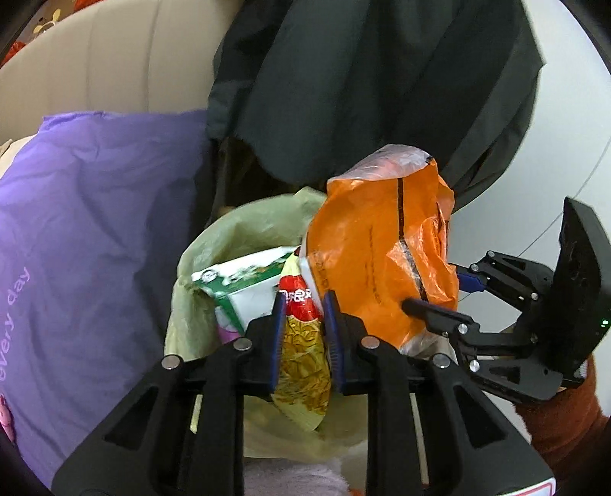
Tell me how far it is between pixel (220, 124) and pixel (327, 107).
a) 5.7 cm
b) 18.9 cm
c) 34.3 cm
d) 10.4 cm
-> b
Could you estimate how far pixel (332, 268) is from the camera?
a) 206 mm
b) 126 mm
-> b
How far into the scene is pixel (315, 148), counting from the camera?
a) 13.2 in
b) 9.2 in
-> a
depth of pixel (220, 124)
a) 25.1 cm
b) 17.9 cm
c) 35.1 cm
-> c
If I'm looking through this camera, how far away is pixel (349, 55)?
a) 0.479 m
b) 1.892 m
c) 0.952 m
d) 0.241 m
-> d
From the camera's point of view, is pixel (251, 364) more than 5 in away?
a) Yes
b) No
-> b
